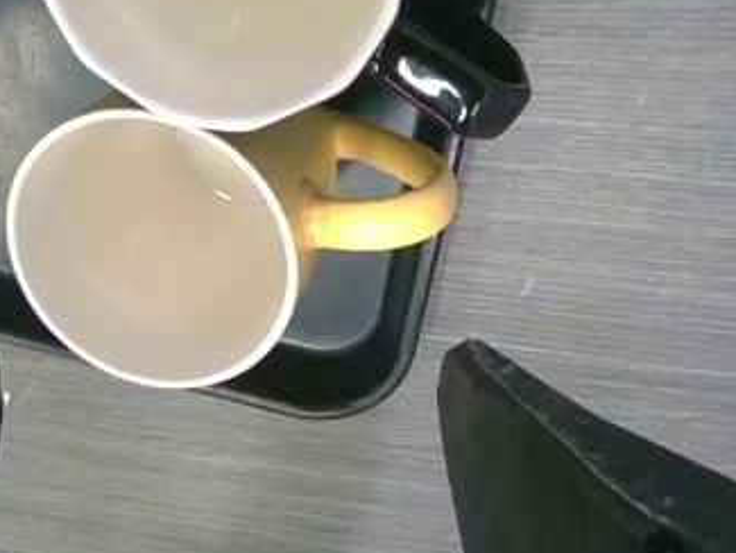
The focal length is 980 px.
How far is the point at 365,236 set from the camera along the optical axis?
9.75 inches

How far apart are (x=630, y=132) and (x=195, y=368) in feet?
0.521

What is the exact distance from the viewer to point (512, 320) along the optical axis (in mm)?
360

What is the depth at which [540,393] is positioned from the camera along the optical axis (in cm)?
12.0

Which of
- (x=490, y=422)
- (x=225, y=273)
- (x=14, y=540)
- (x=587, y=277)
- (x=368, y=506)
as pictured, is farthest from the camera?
(x=14, y=540)

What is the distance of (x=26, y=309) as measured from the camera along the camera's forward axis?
1.241ft

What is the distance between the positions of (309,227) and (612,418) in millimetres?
170

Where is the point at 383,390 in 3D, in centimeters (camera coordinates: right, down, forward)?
(0.4, 4.0, 35.3)

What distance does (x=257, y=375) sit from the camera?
0.371 m

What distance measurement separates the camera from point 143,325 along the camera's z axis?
0.914ft

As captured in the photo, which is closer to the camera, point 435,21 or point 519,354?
point 435,21

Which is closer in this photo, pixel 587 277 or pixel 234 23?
pixel 234 23

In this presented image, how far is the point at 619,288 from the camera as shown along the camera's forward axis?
34.8cm

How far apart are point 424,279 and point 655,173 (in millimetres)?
81

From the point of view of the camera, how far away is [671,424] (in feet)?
1.210

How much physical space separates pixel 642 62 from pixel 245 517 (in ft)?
0.800

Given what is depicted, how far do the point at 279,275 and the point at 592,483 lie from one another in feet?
0.617

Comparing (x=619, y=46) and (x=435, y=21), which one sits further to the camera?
(x=619, y=46)

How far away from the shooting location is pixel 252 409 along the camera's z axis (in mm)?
396

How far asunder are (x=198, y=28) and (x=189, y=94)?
0.029 m

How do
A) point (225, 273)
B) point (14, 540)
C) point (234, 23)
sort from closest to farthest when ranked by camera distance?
point (234, 23)
point (225, 273)
point (14, 540)

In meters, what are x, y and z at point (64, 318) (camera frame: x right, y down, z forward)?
(-0.086, 0.012, 0.268)

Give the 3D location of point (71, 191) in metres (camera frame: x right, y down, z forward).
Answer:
(-0.083, -0.024, 0.265)
